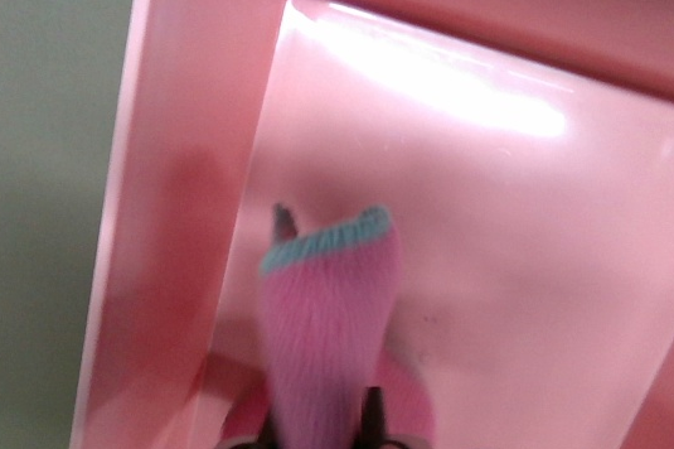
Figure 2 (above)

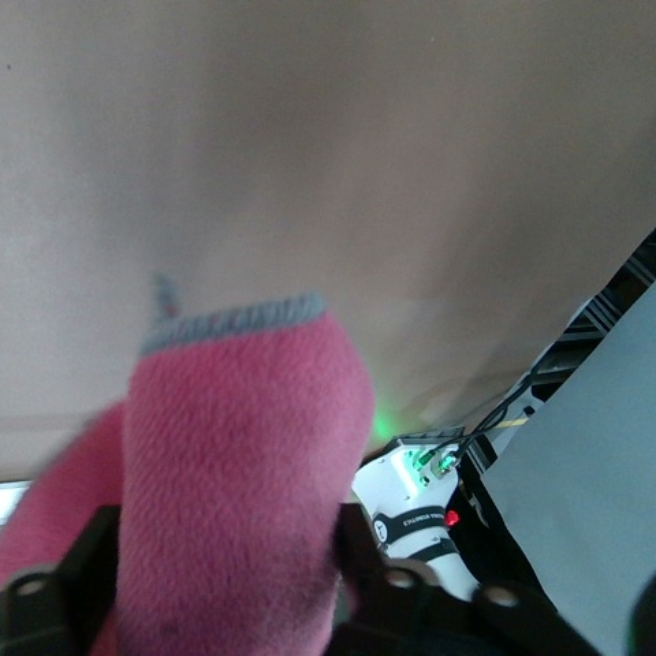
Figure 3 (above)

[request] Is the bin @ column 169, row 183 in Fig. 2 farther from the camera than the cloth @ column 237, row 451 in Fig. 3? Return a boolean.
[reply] True
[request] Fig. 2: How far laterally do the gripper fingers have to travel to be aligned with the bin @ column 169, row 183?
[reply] 5.4 centimetres to the left.
